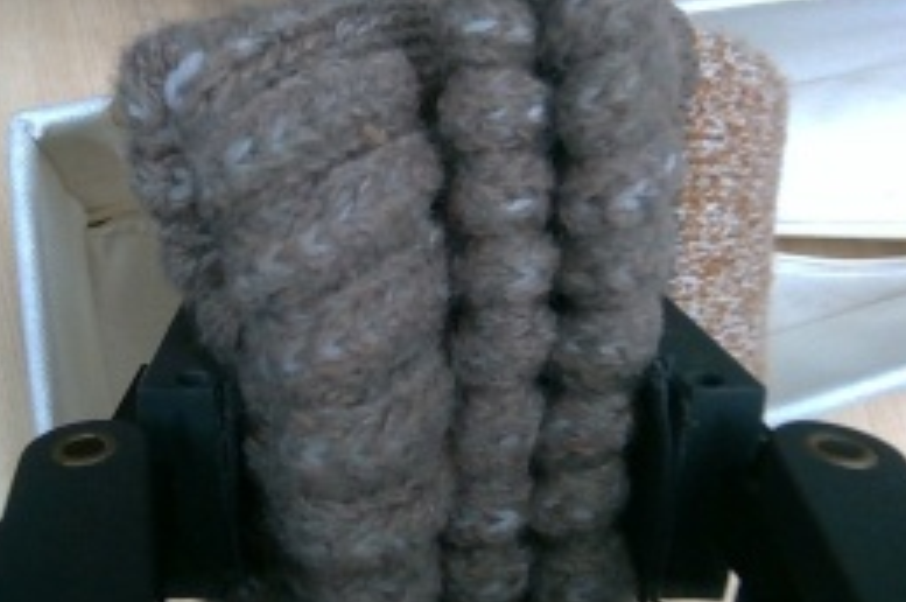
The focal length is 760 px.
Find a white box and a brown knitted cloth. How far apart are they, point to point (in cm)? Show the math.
White box: pixel (830, 47), depth ≈ 25.8 cm
Brown knitted cloth: pixel (407, 162), depth ≈ 7.2 cm
Offset in the image plane ≈ 17.1 cm
Depth offset = 25.8 − 7.2 = 18.6 cm
Total distance = √(offset in the image plane² + depth offset²) = √(17.1² + 18.6²) = 25.3 cm
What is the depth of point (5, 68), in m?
0.24
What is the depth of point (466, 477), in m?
0.08
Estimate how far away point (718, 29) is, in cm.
20.5
